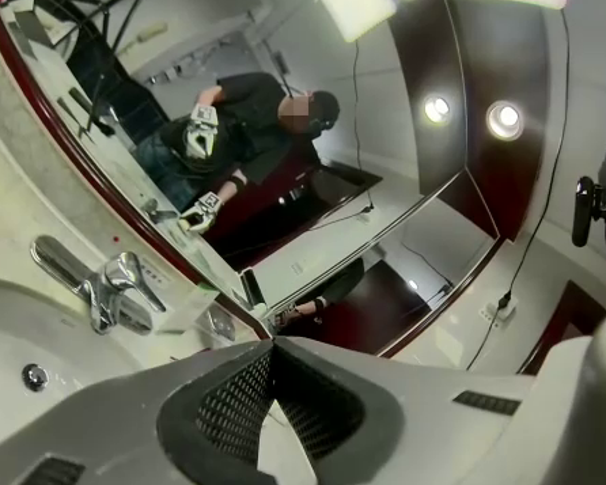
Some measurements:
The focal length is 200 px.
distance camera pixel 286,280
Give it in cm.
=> 111.1
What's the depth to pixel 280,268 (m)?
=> 1.194
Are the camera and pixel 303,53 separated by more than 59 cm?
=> Yes.
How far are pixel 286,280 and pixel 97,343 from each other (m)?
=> 0.933
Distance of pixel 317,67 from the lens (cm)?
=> 136.9
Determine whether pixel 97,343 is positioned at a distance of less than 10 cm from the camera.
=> No.
